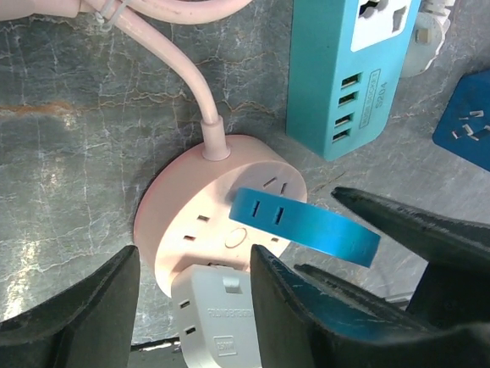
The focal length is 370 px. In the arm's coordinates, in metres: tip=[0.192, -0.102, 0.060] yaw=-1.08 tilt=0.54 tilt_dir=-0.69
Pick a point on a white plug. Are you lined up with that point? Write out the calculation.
White plug: at (211, 287)
Spot straight below the gripper: (152, 197)
Offset right in the picture ≈ 0.014 m
Offset up in the picture ≈ -0.042 m
Picture right, in the arm's axes = (cos(yaw), sin(yaw)) = (cos(-1.08), sin(-1.08)) = (0.471, -0.882)
Picture up, in the arm's axes = (-sin(yaw), cos(yaw)) = (0.882, 0.471)
Move = offset right × picture right + offset up × picture up = 0.014 × (0.471, -0.882) + (-0.042) × (0.882, 0.471) = (-0.030, -0.032) m
New position = tip + move = (0.192, -0.102) + (-0.030, -0.032) = (0.162, -0.134) m
Distance to move = √((-0.030)² + (-0.032)²) = 0.044 m
Lined up (within 0.02 m)? 0.044 ≥ 0.02, so no
